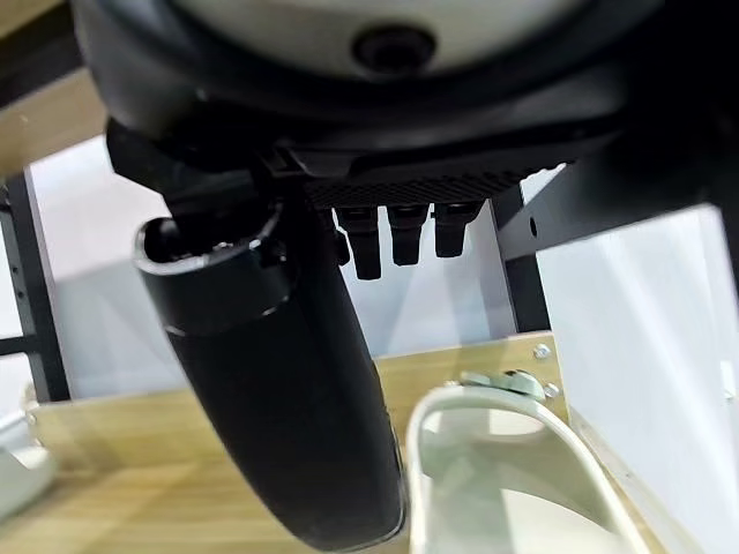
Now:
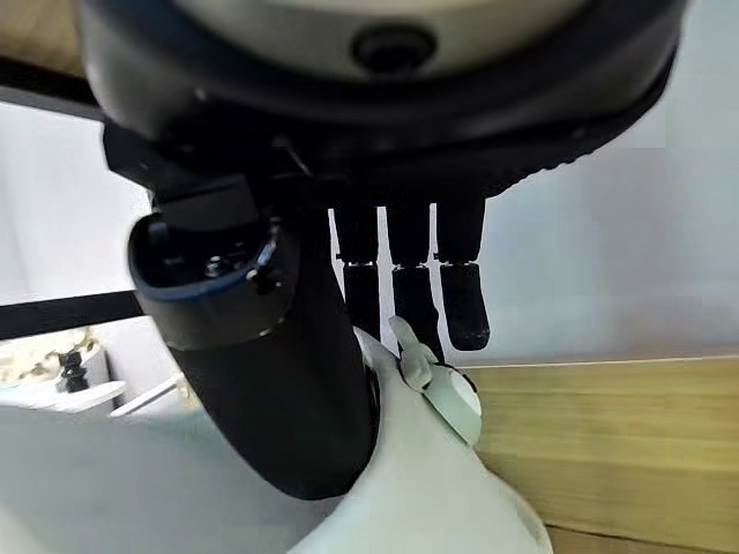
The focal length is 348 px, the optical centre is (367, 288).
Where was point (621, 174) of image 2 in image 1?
hidden
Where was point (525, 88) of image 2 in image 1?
on the gripper
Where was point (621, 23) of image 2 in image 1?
on the gripper
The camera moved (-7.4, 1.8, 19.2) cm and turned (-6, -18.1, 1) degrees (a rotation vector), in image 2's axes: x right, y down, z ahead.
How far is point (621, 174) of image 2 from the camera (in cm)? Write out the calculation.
In image 1: hidden, so can't triangulate
Estimated depth ~ 17.3 cm
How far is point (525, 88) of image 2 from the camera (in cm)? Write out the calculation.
In image 1: it moves with the camera, so can't triangulate
Estimated depth ~ 4.6 cm
